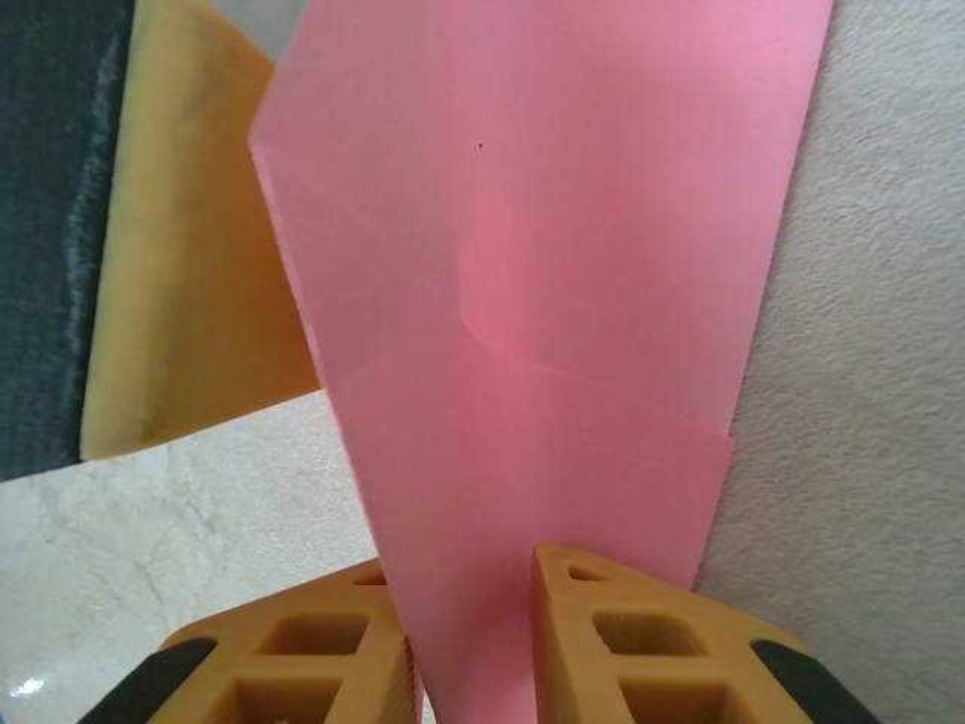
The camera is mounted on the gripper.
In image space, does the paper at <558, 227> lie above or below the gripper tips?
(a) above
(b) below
a
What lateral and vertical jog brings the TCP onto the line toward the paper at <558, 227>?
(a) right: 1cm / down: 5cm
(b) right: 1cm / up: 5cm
b
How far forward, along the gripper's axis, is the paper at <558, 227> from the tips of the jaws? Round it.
2cm
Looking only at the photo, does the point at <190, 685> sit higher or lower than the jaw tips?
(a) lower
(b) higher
a
